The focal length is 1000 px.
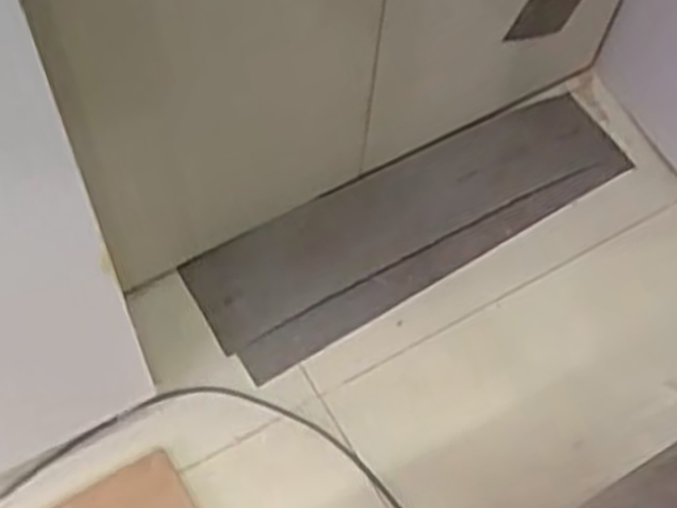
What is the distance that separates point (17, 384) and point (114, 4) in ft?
1.156

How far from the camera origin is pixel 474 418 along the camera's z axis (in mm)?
1161

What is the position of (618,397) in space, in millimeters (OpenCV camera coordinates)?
(322, 166, 1182)

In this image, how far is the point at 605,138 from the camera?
1.342m

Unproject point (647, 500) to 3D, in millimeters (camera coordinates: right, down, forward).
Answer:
(256, 206, 851)

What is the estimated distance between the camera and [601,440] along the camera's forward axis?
1.156m

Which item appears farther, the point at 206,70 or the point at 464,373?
the point at 464,373

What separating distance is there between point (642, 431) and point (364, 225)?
1.311 ft

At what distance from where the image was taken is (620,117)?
135.2 centimetres

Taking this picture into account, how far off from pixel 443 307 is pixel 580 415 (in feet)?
0.658

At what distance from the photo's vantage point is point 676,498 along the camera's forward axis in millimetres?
840

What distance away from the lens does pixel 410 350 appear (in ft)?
3.911

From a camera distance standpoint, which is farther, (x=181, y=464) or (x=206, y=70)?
(x=181, y=464)

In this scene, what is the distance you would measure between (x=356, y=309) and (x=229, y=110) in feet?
0.986

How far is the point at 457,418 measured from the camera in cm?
115.9

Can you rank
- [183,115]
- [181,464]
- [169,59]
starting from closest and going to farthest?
[169,59]
[183,115]
[181,464]

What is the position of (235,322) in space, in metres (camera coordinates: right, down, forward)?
(-0.122, 0.081, 1.180)

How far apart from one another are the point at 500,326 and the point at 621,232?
0.209m

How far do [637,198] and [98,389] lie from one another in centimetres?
73.4

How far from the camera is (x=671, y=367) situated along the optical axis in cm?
119.6

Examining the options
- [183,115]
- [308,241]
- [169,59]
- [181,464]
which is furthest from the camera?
[308,241]

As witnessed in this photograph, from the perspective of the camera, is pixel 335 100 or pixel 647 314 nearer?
pixel 335 100

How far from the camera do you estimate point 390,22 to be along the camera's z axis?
3.452 feet
